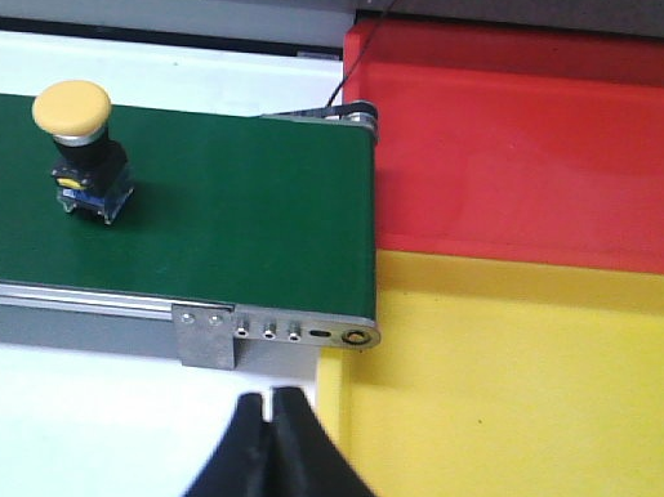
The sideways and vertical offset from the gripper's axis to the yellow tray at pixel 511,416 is 0.141 metres right and 0.145 metres down.
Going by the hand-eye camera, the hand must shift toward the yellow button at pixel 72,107 up.
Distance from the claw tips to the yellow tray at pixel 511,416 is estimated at 0.305 metres.
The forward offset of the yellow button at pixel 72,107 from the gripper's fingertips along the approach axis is 0.219 metres.
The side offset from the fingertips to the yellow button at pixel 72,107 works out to 0.098 metres left.
